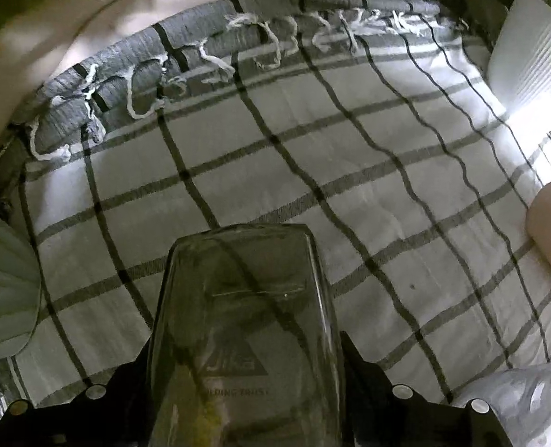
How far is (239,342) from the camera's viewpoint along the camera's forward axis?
8.0 cm

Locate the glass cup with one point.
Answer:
(245,365)

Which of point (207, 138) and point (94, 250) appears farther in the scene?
point (207, 138)

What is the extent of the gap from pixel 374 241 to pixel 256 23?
18.2 cm

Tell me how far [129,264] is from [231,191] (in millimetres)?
75

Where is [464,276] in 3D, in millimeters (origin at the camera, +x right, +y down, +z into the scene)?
(129, 31, 161)

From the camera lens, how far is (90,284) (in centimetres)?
14.4

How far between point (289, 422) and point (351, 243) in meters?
0.11

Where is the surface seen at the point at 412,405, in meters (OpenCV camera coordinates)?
(0.041, 0.050, 0.063)

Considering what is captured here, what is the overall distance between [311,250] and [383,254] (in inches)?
3.02

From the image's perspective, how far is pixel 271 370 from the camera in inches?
2.96

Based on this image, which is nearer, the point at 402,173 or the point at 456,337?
the point at 456,337

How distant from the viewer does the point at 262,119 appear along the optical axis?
0.19 metres

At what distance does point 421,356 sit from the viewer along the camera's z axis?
5.60 inches

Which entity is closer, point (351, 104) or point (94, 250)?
point (94, 250)

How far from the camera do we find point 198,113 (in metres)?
0.19

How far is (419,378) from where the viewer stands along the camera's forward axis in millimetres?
137

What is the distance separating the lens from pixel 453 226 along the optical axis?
0.17 metres

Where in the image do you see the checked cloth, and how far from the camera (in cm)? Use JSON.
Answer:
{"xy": [298, 179], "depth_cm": 17.6}
